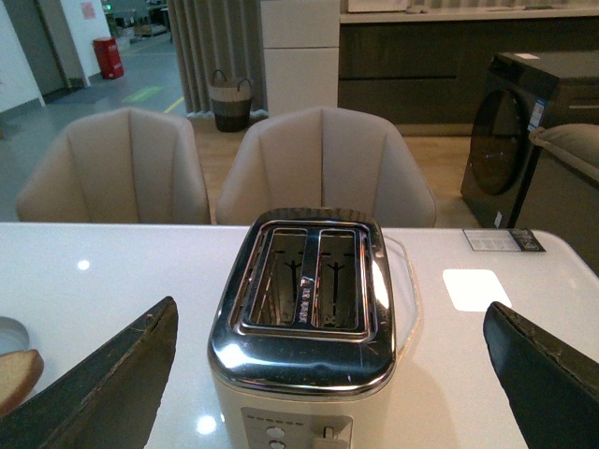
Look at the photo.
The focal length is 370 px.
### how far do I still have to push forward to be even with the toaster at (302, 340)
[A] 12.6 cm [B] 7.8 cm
A

